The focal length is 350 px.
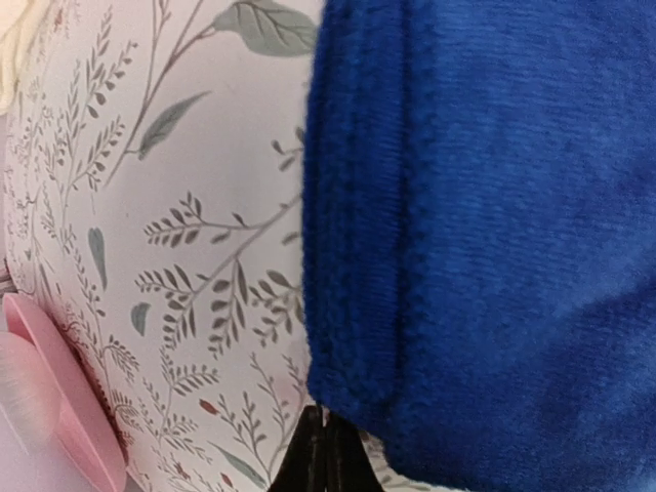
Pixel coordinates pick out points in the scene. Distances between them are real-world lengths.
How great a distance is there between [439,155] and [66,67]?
0.613ft

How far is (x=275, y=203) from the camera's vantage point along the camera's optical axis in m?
0.088

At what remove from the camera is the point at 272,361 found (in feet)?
0.333

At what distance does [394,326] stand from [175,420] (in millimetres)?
130

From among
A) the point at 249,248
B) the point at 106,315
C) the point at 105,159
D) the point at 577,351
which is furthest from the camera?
the point at 106,315

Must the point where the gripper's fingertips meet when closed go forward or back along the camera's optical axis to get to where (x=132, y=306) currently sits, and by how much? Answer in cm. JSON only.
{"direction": "forward", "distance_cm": 4.3}

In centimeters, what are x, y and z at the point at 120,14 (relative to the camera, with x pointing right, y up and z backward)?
(-8.3, 9.2, -10.4)

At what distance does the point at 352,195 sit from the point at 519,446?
7.8cm

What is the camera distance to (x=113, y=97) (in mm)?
114

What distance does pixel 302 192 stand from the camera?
0.083 metres

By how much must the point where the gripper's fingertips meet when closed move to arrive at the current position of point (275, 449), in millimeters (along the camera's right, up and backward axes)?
(-19, -25, -19)

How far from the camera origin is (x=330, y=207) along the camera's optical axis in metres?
0.080

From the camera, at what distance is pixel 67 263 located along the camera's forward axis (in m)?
0.169

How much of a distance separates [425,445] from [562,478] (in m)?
0.042

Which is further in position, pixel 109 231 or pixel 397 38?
pixel 109 231

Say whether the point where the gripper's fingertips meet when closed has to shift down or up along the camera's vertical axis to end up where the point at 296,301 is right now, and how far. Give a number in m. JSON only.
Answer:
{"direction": "up", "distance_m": 0.036}

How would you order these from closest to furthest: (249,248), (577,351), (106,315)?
1. (577,351)
2. (249,248)
3. (106,315)

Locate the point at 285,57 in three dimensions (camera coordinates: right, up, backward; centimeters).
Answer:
(-1.0, 4.5, -7.7)

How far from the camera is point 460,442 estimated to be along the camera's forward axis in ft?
0.253

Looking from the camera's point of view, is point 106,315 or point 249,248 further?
point 106,315

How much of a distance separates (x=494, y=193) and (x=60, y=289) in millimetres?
246

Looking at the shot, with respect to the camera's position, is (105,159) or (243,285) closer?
(243,285)

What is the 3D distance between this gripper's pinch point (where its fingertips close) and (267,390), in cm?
2.3

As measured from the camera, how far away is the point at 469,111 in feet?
0.203

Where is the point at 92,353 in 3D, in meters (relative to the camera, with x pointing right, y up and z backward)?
(-0.147, -0.071, -0.180)

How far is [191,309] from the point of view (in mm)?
115

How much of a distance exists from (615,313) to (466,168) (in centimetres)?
4.6
